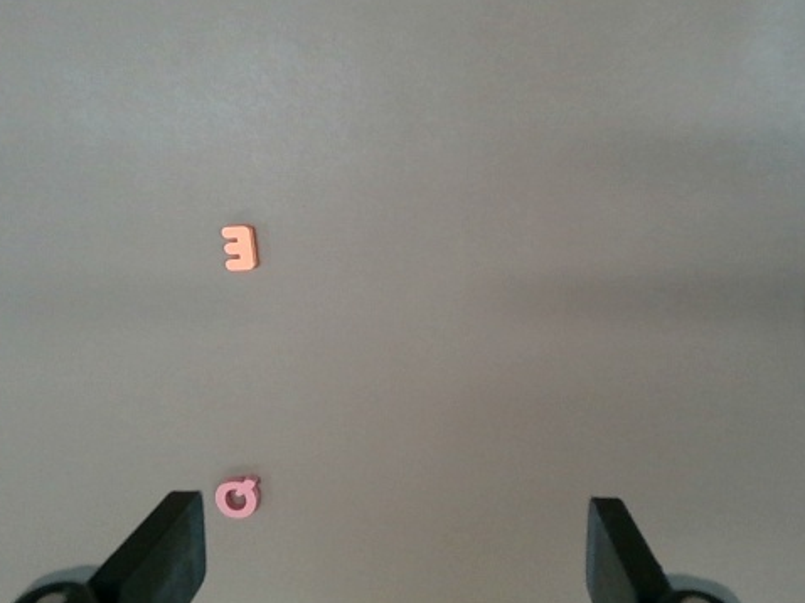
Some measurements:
| the orange letter at pixel (243, 241) sideways distance from gripper | 128 mm left |
| gripper advance needed to reach the orange letter at pixel (243, 241) | 304 mm |
| Aim at the orange letter at pixel (243, 241) image vertical direction | up |
